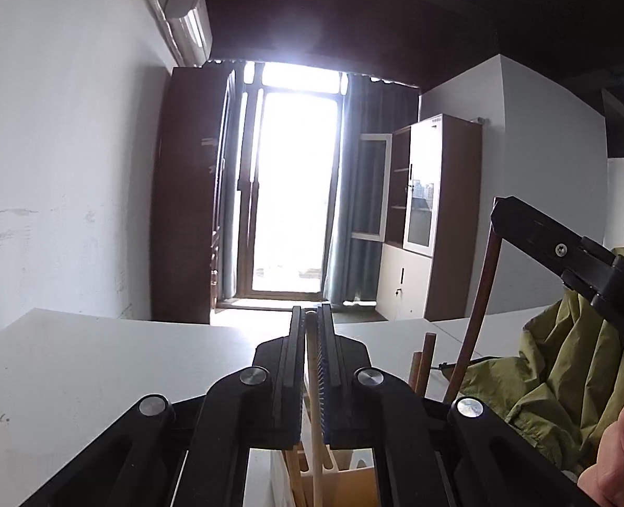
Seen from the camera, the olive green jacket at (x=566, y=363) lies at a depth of 0.40 m.
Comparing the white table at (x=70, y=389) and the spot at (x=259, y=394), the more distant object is the white table at (x=70, y=389).
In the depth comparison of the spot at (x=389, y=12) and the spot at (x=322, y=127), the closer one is the spot at (x=389, y=12).
